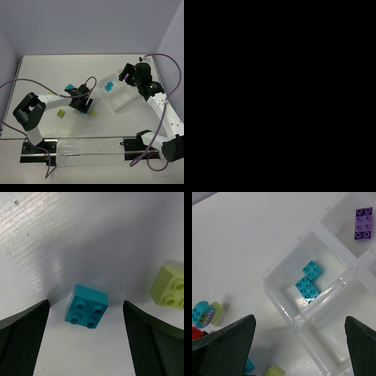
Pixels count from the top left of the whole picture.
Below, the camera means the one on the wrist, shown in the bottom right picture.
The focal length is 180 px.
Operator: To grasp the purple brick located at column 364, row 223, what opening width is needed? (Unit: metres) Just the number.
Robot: 0.031
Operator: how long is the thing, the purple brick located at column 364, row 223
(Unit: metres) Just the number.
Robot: 0.063
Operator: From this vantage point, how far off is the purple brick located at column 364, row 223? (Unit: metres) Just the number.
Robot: 0.331
